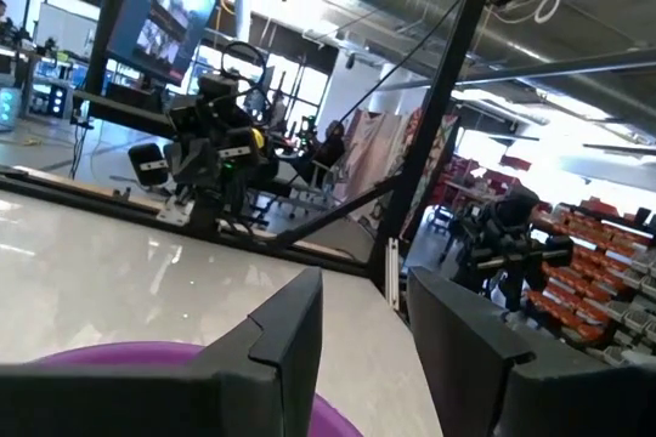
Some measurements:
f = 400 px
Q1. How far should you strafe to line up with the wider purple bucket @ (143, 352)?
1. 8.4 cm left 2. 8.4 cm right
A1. 1

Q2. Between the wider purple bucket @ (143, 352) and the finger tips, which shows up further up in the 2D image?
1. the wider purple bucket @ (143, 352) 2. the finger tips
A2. 2

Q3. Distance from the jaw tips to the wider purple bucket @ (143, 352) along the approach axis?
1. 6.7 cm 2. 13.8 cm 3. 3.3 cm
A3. 3

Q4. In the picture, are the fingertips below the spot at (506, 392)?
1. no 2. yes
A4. 1

